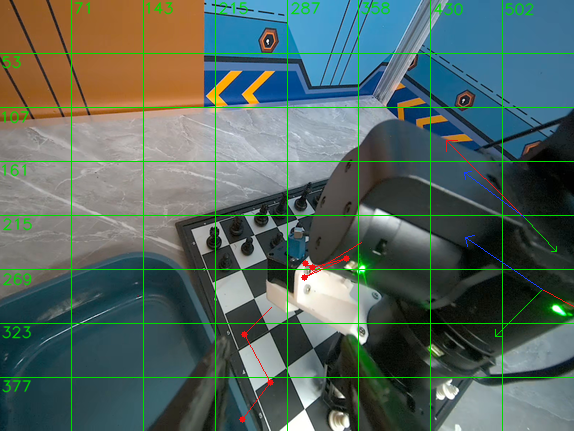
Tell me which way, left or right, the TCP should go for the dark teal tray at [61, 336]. Left.
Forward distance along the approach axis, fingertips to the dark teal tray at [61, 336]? 9.1 cm.
